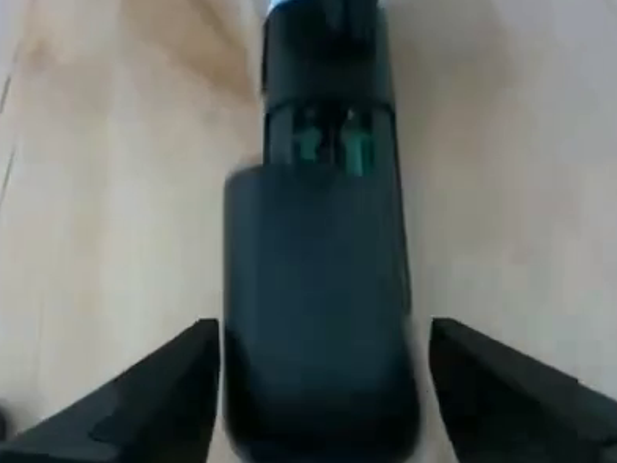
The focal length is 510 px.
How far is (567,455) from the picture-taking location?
6.4cm

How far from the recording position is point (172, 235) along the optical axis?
16.1cm

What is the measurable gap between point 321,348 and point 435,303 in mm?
58

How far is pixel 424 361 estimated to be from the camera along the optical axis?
143 mm

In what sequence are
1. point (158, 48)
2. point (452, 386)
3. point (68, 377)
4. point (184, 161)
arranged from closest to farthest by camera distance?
point (452, 386) < point (68, 377) < point (184, 161) < point (158, 48)

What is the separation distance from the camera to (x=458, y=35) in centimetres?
19.2

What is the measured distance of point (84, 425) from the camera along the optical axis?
0.197 feet

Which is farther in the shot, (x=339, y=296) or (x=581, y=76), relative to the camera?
(x=581, y=76)

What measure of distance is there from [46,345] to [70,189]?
0.173ft

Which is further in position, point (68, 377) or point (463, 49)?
point (463, 49)

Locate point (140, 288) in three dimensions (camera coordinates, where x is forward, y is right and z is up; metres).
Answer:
(0.153, -0.052, -0.018)

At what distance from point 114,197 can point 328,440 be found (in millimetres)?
111

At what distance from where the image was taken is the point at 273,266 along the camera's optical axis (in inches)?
4.39

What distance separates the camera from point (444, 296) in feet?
0.49

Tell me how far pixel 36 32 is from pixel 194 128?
8.3 cm

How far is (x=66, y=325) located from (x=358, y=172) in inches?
3.84

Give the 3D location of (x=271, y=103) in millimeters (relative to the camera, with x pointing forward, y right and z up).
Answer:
(144, -11, 36)

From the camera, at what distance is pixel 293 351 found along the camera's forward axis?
0.337ft

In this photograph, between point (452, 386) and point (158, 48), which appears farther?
point (158, 48)

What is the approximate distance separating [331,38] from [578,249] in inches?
3.79

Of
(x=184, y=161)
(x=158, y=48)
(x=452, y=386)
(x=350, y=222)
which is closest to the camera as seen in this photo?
(x=452, y=386)

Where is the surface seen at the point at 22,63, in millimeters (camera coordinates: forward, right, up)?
(192, -110, 65)

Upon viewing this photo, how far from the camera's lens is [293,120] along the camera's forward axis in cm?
13.8
